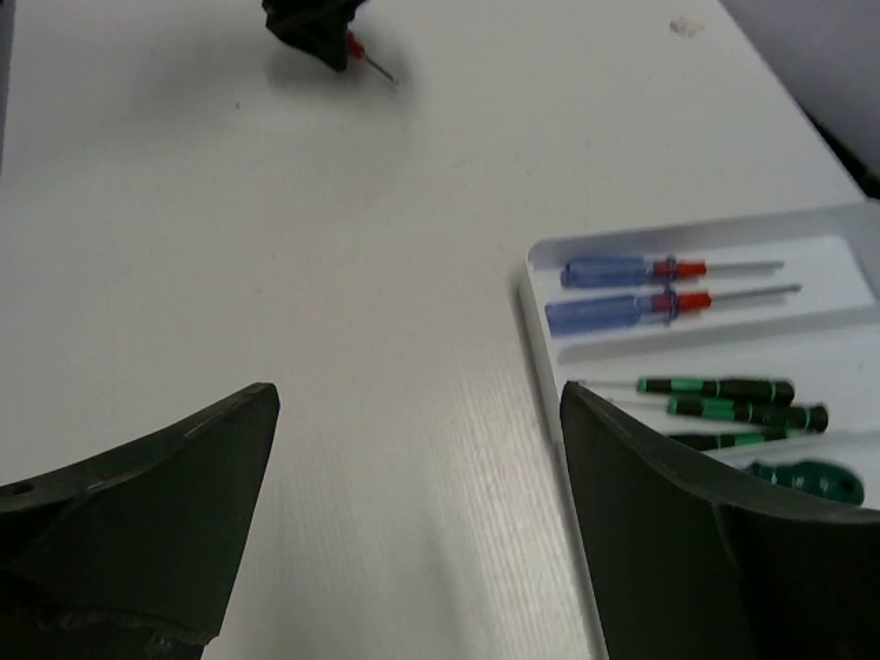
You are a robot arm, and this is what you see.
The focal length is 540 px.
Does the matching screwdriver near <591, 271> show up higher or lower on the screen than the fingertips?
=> Higher.
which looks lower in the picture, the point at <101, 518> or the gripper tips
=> The point at <101, 518>.
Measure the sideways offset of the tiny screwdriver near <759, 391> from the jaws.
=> 21.6 cm to the right.
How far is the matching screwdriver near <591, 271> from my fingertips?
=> 28.1 cm.
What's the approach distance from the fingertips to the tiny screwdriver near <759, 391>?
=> 11.5 cm.
